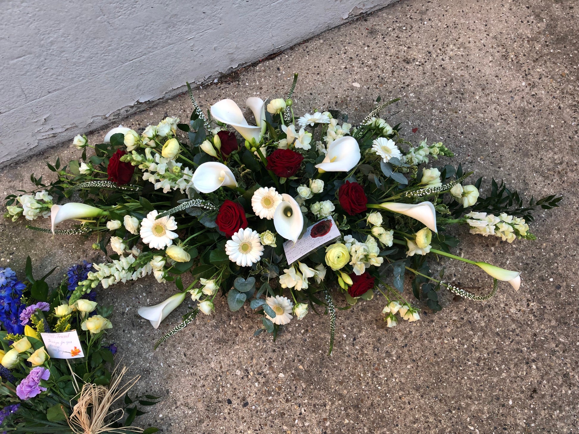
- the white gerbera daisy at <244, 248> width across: 6.2 centimeters.
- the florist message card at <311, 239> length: 10.1 centimeters.
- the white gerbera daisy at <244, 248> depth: 81.8 centimeters.
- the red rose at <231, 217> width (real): 5.7 centimeters.
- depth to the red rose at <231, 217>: 80.6 centimeters.
